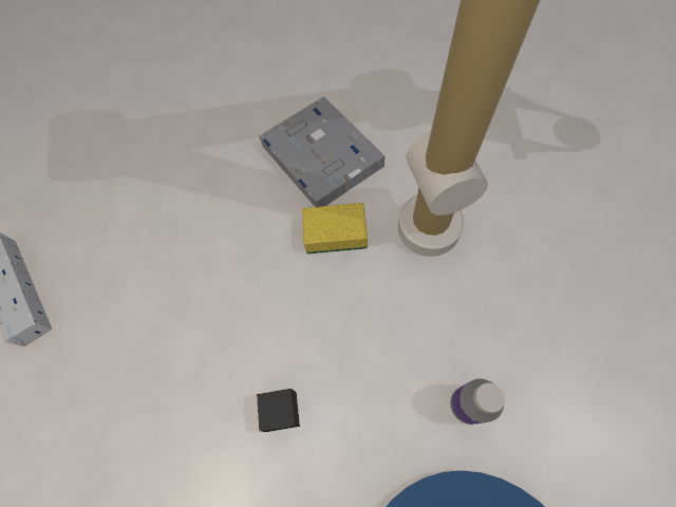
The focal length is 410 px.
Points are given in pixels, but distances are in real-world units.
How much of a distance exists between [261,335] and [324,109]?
1.333 ft

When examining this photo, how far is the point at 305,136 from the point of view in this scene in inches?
27.54

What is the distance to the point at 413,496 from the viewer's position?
48.3 centimetres

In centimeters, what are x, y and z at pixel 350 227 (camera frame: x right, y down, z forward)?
(1.8, -3.9, 61.1)

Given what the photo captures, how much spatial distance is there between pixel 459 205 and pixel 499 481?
1.091 feet

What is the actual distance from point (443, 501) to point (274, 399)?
23.4 centimetres

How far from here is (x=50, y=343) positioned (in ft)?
1.991

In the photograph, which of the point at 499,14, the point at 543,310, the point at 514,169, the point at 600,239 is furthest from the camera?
the point at 514,169

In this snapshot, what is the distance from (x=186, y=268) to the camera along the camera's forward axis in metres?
0.644

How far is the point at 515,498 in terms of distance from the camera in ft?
1.560

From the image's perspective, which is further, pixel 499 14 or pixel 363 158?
pixel 363 158

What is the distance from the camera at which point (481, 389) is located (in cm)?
44.3

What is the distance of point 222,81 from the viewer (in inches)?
31.89

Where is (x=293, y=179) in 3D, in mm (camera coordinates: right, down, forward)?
(-76, -125, 685)

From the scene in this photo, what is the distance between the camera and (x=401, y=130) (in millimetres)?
730

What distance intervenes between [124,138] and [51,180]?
0.146 meters

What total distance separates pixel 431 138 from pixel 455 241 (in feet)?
0.666

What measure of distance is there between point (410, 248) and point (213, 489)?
420mm

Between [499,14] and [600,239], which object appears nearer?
[499,14]

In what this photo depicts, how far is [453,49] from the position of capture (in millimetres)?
341

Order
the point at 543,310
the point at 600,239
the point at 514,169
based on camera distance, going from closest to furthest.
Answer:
the point at 543,310 → the point at 600,239 → the point at 514,169

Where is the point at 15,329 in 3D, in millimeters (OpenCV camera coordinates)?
(-460, 108, 580)
